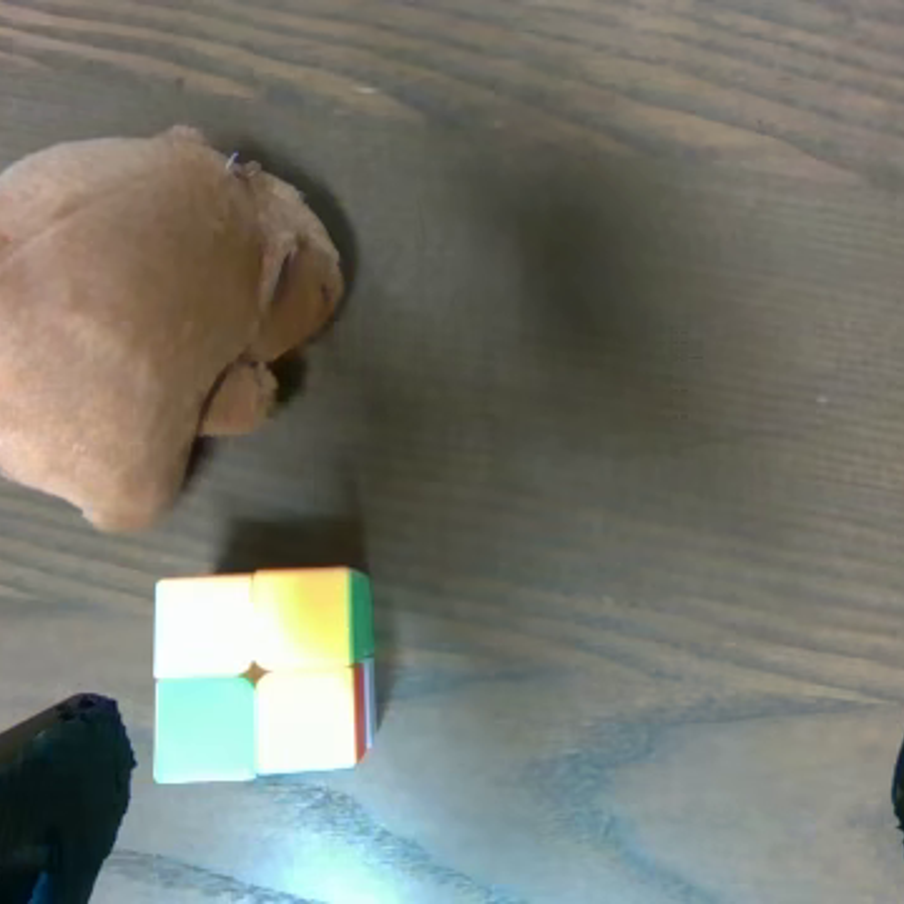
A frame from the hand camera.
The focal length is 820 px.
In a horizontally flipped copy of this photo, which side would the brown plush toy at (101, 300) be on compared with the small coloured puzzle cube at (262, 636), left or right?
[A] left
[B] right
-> [B] right
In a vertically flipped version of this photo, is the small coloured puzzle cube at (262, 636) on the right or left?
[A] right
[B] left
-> [B] left
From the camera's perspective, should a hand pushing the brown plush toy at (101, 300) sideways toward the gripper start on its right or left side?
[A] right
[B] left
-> [B] left
